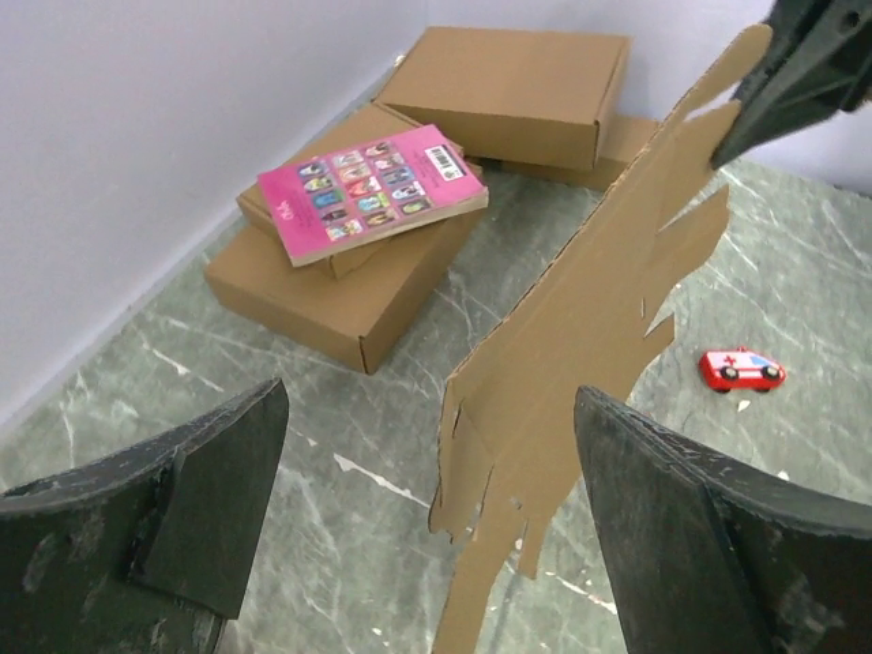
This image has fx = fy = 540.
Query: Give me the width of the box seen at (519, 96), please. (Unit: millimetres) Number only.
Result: 260
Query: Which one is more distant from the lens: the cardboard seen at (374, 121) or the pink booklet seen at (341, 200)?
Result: cardboard
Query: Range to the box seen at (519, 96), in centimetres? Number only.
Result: 58.3
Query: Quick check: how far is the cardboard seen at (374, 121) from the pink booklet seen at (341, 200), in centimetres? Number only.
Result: 13.7
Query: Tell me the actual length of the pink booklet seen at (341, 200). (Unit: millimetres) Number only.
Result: 197
